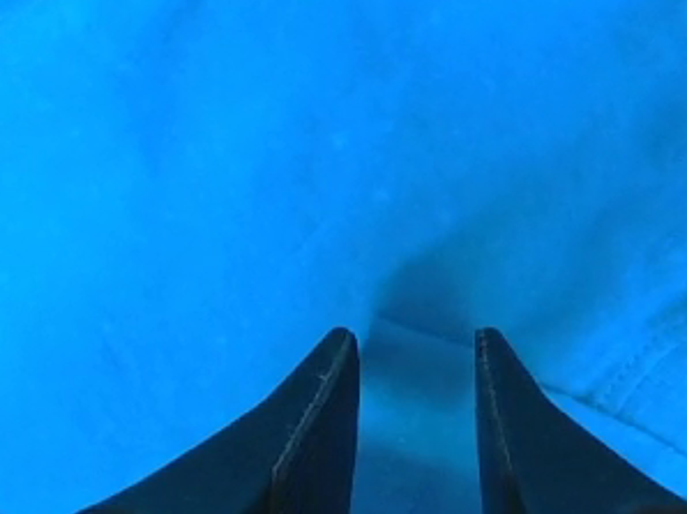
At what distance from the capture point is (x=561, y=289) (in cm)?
15.4

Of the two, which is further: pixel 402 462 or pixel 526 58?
pixel 402 462

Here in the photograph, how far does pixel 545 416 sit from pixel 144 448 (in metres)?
0.097

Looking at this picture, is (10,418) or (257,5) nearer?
(257,5)

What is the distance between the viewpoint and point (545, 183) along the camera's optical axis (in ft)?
0.490

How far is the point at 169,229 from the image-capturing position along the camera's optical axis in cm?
16.3

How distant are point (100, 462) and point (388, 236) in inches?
2.87

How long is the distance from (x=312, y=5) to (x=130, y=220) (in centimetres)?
5.0

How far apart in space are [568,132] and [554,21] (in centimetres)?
1.8

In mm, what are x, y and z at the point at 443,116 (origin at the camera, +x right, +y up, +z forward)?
(17, 23, 149)

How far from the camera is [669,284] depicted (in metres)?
0.151

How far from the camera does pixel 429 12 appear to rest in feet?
0.473

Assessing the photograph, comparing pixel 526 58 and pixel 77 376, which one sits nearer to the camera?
pixel 526 58

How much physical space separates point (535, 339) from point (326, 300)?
1.49 inches

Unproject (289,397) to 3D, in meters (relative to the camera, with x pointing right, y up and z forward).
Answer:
(-0.007, -0.018, 0.116)

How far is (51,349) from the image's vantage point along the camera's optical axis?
174mm

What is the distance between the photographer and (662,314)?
15.3cm

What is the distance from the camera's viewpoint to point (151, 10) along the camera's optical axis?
151mm

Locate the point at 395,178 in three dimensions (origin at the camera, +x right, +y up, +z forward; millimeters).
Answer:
(9, 13, 153)

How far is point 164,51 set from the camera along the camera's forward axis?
153mm

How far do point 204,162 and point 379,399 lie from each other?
0.053m
